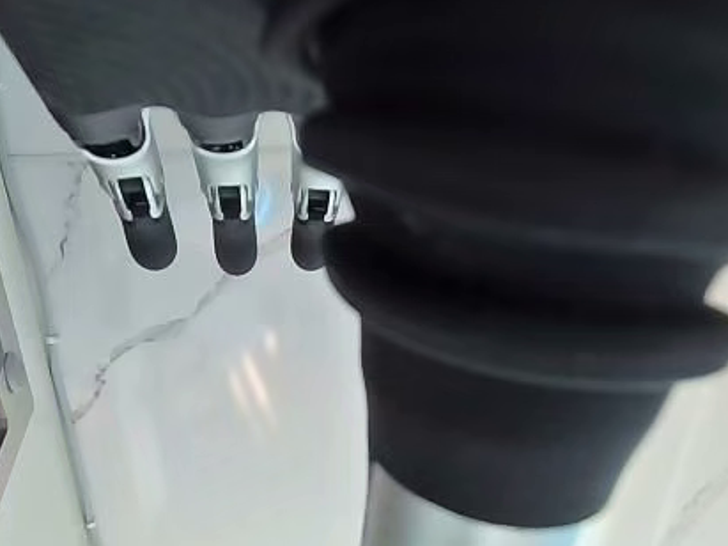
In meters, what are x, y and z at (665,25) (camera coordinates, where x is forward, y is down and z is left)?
(0.051, -0.022, -0.026)

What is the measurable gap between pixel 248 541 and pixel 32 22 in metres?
0.658

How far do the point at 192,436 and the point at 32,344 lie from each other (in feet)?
0.602

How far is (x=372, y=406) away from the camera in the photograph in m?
0.074

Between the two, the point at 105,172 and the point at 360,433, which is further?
the point at 360,433

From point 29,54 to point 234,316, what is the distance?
0.444 metres

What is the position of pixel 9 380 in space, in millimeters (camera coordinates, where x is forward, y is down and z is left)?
(330, 70, 231)

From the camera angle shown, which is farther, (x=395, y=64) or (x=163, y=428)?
(x=163, y=428)

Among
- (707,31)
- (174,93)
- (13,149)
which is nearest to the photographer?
(707,31)

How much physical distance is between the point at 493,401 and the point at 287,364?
50.0 cm

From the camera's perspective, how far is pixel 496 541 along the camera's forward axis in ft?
0.221

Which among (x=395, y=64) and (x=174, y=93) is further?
(x=174, y=93)

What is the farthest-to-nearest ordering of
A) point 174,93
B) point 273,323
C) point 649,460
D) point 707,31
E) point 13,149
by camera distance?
1. point 649,460
2. point 273,323
3. point 13,149
4. point 174,93
5. point 707,31

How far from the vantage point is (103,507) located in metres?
0.546

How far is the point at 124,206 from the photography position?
0.164m

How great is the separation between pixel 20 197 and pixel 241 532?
0.436 m

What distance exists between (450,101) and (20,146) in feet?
1.515

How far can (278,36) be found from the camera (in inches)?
2.62

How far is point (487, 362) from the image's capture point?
0.059m

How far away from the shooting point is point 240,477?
581 millimetres

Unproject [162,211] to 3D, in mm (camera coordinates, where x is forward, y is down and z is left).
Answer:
(178, -20, 68)

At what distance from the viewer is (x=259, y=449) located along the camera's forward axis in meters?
0.574

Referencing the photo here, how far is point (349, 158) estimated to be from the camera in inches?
2.40
